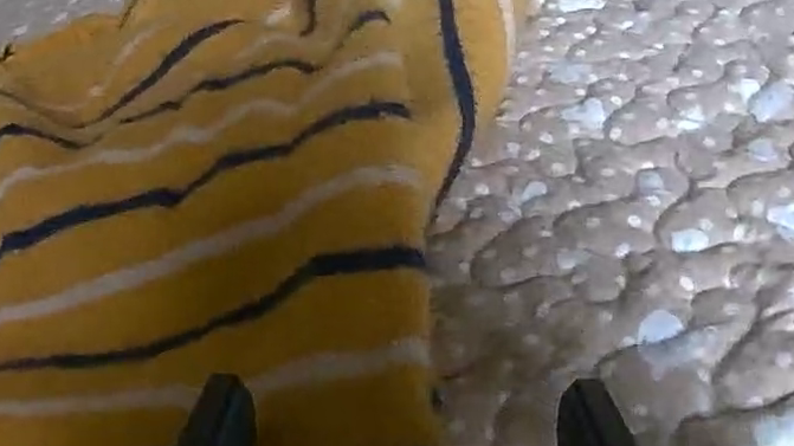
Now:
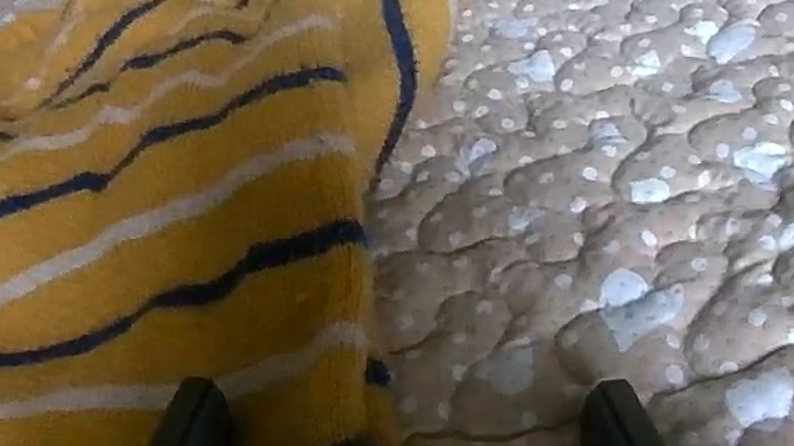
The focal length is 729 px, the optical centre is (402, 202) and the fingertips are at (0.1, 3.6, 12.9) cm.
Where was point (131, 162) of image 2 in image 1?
[206, 183]
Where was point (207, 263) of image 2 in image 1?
[279, 283]
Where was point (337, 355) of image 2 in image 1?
[401, 371]
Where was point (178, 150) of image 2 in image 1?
[253, 175]
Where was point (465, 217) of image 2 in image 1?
[516, 254]
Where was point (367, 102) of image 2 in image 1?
[430, 139]
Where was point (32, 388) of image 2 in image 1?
[95, 389]
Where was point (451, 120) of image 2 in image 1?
[505, 160]
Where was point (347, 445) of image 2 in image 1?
out of view
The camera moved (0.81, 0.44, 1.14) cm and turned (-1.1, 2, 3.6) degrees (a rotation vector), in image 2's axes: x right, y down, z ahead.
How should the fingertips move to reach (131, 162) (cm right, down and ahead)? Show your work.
Match in image 1: (206, 183)
Lens distortion: too large to triangulate
Estimated depth ≈ 16.0 cm
Right of the camera ≈ -6.2 cm
Down from the camera ≈ -0.9 cm
Offset = (right, down, depth) - fingertips = (-6.2, -0.9, 16.0) - (0.1, 3.6, 12.9) = (-6.3, -4.5, 3.1) cm
Would the fingertips close on that exact spot? no
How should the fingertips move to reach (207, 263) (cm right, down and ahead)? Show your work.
Match in image 1: (279, 283)
Lens distortion: small
Without the rotation = (279, 283) rotated by (1.1, -2, -3.6) degrees = (258, 278)
Shift in x = 258 - 207 = 51 px
Pixels from centre = 258 - 402 = -144 px
Depth = (focal length × move right - pixels from centre × move ahead) / shift = (729 × 0.81 - (-144) × 1.14) / 51 = (590.49 - (-164.16)) / 51 = 754.65 / 51 = 14.8 cm
Right of the camera ≈ -4.1 cm
Down from the camera ≈ 1.3 cm
Offset = (right, down, depth) - fingertips = (-4.1, 1.3, 14.8) - (0.1, 3.6, 12.9) = (-4.2, -2.3, 1.9) cm
Would the fingertips close on that exact spot? no
